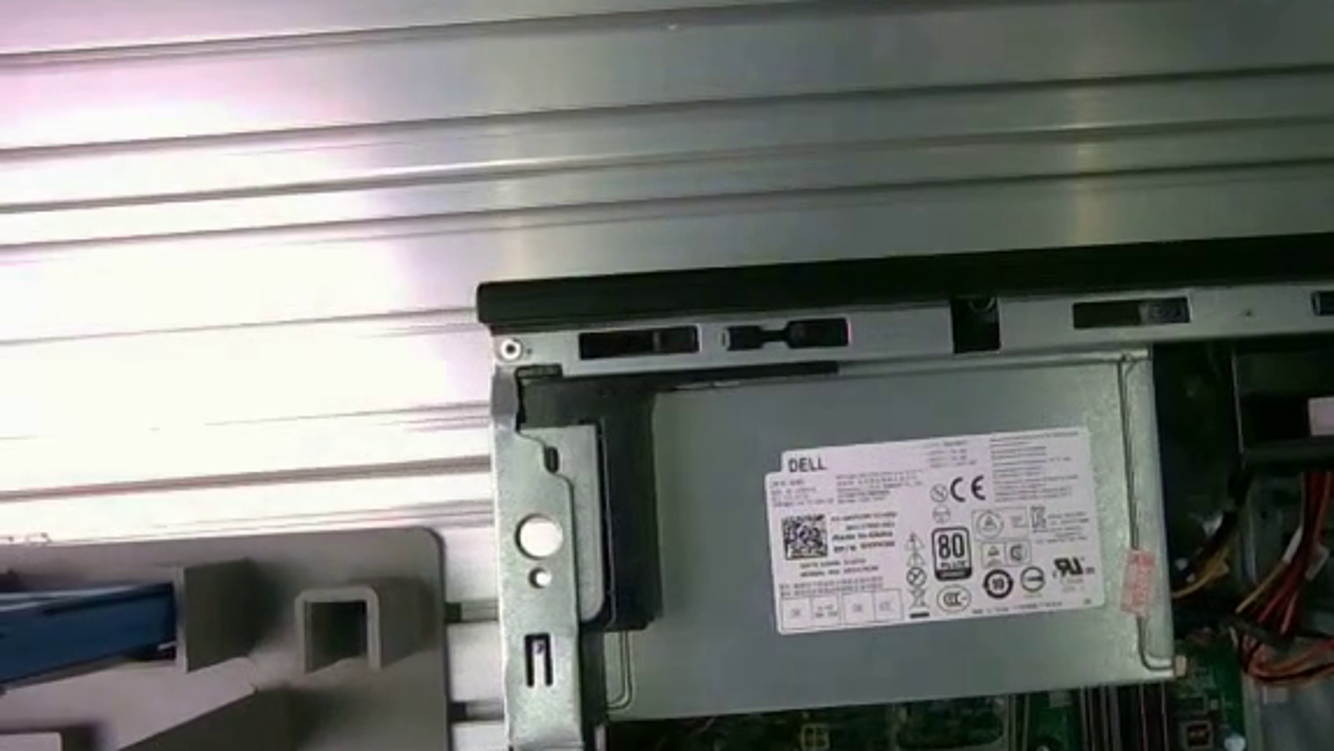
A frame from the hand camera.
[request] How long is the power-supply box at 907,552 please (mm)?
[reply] 118 mm
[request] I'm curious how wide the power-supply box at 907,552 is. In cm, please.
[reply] 7.9 cm
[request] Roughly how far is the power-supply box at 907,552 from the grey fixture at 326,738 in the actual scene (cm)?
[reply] 26.8 cm
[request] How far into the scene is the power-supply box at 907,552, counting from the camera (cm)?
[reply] 21.5 cm
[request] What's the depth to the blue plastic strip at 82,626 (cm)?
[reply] 28.5 cm
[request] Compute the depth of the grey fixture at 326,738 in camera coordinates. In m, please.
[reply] 0.363 m
